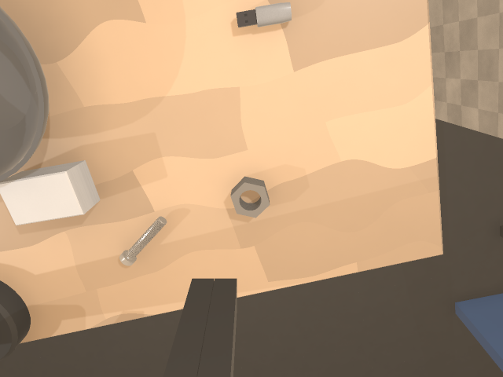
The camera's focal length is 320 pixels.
The block is located 17 cm from the end effector's fingertips.
Measured against the claw, the nut lies right.
The bolt lies roughly 17 cm from the fingertips.
Depth-wise, along the approach, the plug lies in front of the fingers by 13 cm.
